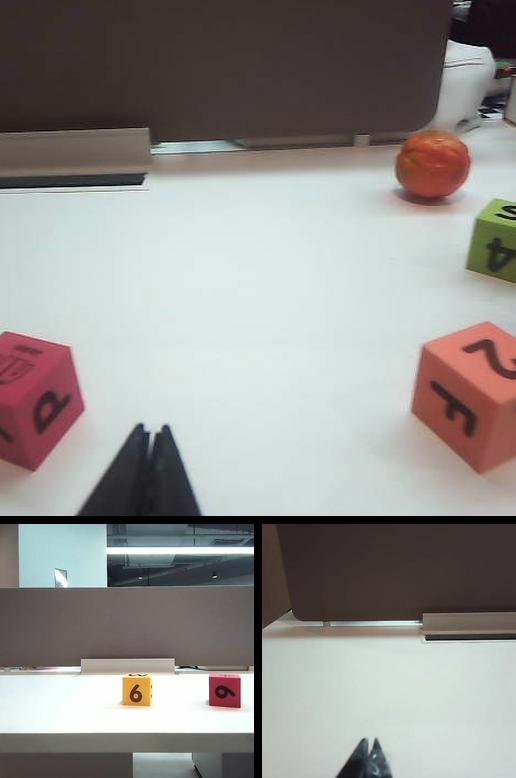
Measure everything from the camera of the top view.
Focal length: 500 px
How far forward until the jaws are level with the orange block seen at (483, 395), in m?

Around 0.114 m.

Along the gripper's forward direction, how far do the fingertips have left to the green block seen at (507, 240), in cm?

Around 29.3 cm.

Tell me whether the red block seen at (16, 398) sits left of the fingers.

Yes.

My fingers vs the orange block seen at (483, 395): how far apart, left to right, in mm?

Right: 146 mm.

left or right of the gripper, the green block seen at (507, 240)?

Right.

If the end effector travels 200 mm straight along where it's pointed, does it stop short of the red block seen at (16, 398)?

No.

